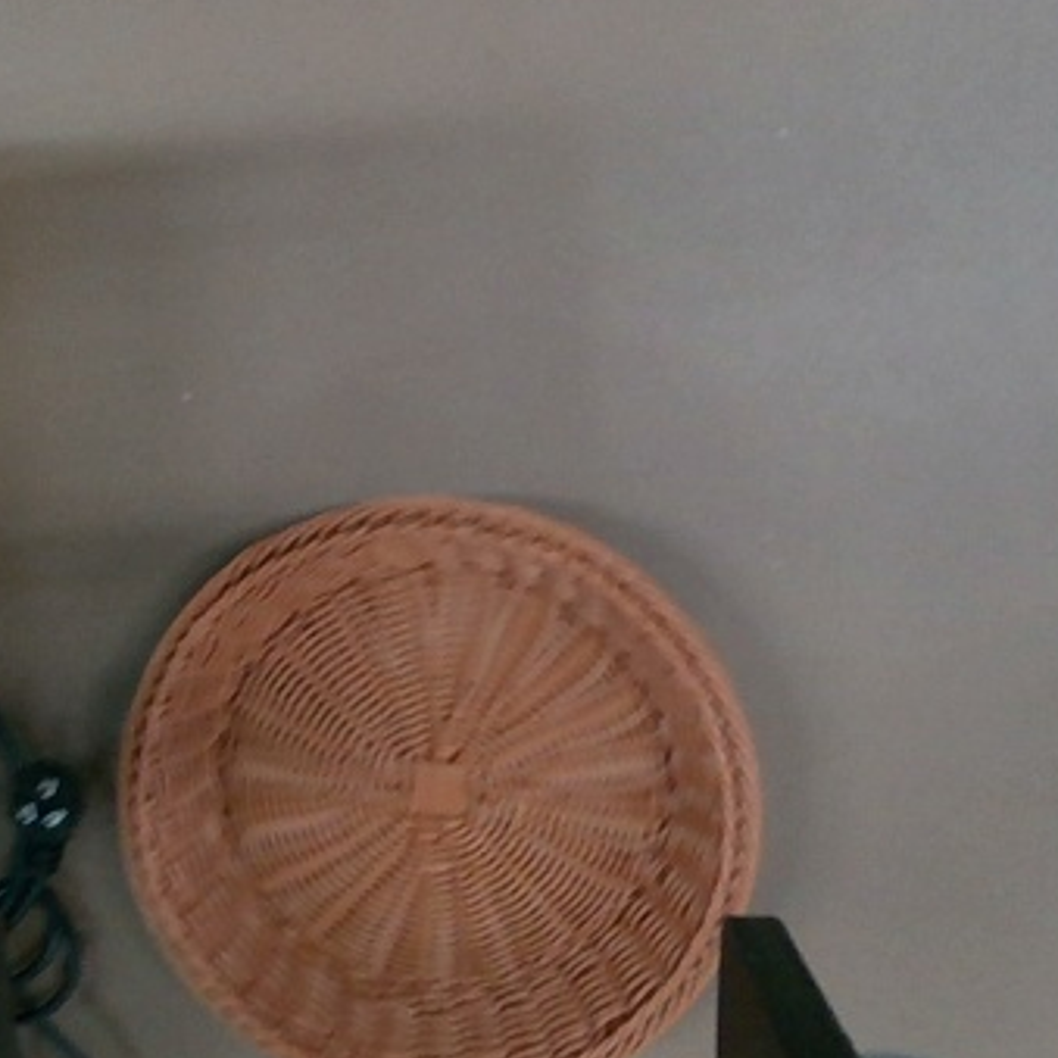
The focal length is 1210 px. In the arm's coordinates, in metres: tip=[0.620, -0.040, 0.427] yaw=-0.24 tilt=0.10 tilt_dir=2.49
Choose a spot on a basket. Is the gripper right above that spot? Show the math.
Basket: pixel (441, 791)
Where the gripper would land: (509, 553)
Gap right in the image ≈ -0.035 m
Gap up in the image ≈ -0.121 m
Image right, in the arm's axes = (cos(yaw), sin(yaw)) = (cos(-0.24), sin(-0.24)) = (0.971, -0.238)
Image up, in the arm's axes = (-sin(yaw), cos(yaw)) = (0.238, 0.971)
Move = gap right × image right + gap up × image up = -0.035 × (0.971, -0.238) + (-0.121) × (0.238, 0.971) = (-0.063, -0.109) m
Goal = tip + move = (0.620, -0.040) + (-0.063, -0.109) = (0.557, -0.149) m
Distance to move = √((-0.063)² + (-0.109)²) = 0.126 m
Lined up (within 0.02 m)? 0.126 ≥ 0.02, so no
